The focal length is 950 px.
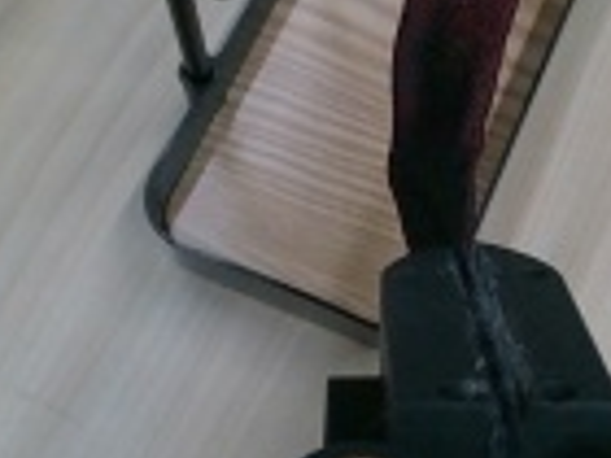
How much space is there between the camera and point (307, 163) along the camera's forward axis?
315mm

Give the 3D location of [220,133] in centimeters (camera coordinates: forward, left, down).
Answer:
(32.0, 2.8, -3.2)

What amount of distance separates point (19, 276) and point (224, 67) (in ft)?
0.314

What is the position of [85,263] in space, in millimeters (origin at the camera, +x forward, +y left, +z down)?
(318, 72, 12)

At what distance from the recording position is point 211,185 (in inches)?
12.34

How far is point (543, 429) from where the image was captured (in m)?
0.082

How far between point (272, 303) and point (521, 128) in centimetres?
10.6

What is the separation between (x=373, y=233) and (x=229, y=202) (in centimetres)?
4.8

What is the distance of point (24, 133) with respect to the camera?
33.6 centimetres

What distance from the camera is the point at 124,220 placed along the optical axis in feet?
1.059

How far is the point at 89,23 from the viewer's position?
35.0 cm

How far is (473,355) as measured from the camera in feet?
0.301

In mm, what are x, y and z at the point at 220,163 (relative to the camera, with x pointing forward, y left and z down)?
(316, 27, -21)

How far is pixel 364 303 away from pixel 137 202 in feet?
0.280

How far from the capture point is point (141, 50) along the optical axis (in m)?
0.345

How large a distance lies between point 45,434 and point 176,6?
13.7 cm

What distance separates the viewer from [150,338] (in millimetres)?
308

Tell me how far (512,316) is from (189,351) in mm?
212
